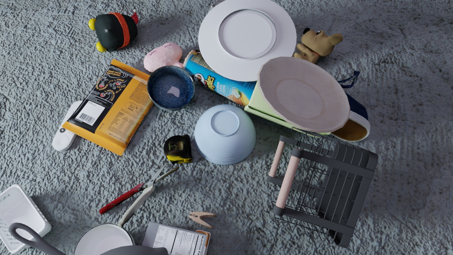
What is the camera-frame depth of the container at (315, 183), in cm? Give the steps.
Edges: (269, 169), (364, 202)
Real size across the view ~ 18.7 cm
Size in the image = sqrt((364 - 269)**2 + (202 - 169)**2) = 101 px
Focal length ~ 320 px
Depth = focal length * real size / size in the image = 320 * 18.7 / 101 = 59.2 cm
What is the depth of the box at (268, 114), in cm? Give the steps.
Edges: (256, 82), (301, 132)
Real size across the view ~ 14.6 cm
Size in the image = sqrt((301 - 256)**2 + (132 - 82)**2) = 67 px
Depth = focal length * real size / size in the image = 320 * 14.6 / 67 = 69.7 cm
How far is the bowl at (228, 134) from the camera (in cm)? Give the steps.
Edges: (193, 134), (256, 134)
Real size across the view ~ 14.4 cm
Size in the image = 256 - 193 = 63 px
Depth = focal length * real size / size in the image = 320 * 14.4 / 63 = 73.1 cm
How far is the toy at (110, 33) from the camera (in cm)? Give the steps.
Edges: (89, 27), (136, 12)
Real size across the view ~ 13.4 cm
Size in the image = sqrt((136 - 89)**2 + (27 - 12)**2) = 49 px
Depth = focal length * real size / size in the image = 320 * 13.4 / 49 = 87.5 cm
